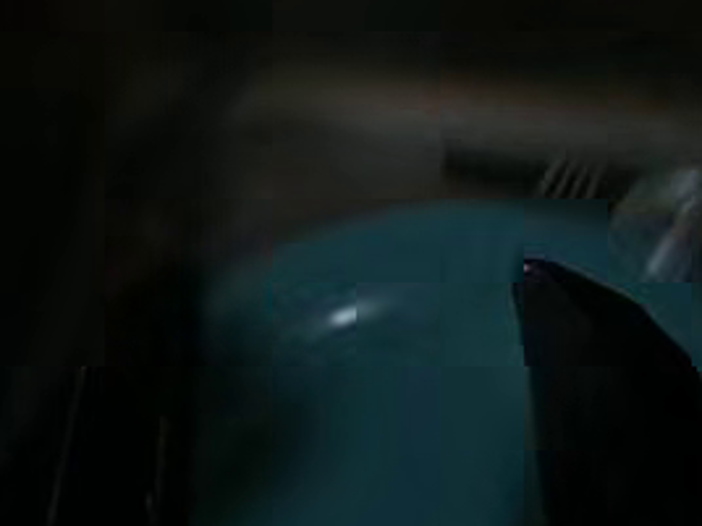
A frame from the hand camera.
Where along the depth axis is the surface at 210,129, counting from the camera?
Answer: approx. 0.393 m
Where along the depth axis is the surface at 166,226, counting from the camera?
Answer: approx. 0.368 m
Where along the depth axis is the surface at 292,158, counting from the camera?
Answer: approx. 0.394 m
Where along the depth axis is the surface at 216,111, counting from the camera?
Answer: approx. 0.397 m
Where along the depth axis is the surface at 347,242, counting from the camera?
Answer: approx. 0.351 m
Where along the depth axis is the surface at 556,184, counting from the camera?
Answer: approx. 0.399 m
